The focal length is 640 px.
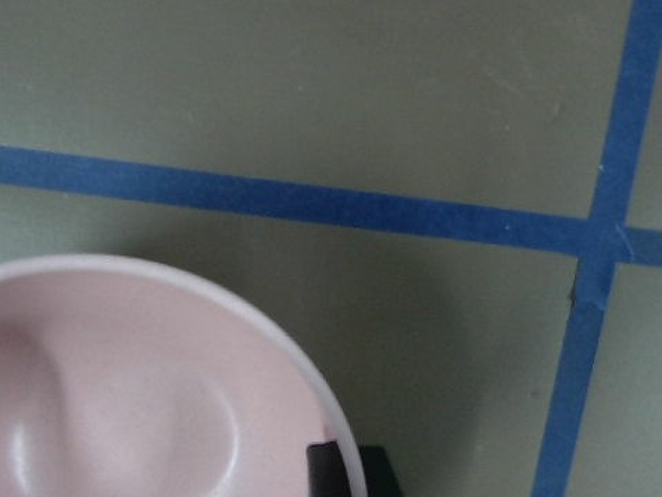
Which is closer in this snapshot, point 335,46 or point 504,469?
point 335,46

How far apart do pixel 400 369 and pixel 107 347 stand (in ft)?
0.261

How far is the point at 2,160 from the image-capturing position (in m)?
0.165

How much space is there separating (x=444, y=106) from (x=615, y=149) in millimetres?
47

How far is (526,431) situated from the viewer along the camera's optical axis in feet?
0.609

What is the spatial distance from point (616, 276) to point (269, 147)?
0.329 ft

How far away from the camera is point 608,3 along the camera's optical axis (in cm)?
16.7

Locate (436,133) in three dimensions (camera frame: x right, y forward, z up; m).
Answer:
(0.027, 0.170, 0.030)

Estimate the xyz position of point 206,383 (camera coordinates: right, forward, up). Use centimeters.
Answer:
(-3.4, 17.3, -3.7)

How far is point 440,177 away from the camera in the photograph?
17.2 cm

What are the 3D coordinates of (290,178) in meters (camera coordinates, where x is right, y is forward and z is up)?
(-0.011, 0.170, 0.019)

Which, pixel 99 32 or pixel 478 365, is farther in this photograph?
pixel 478 365

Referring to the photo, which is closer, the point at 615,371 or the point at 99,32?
the point at 99,32

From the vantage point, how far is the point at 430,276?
0.579 feet

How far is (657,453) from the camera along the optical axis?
189mm

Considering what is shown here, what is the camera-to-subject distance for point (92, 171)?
0.167 meters

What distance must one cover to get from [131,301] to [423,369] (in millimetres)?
82

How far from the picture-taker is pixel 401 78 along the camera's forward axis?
167 millimetres

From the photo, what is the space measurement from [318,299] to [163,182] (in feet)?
0.171

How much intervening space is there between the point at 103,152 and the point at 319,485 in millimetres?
99

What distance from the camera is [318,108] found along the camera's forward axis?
0.168 metres
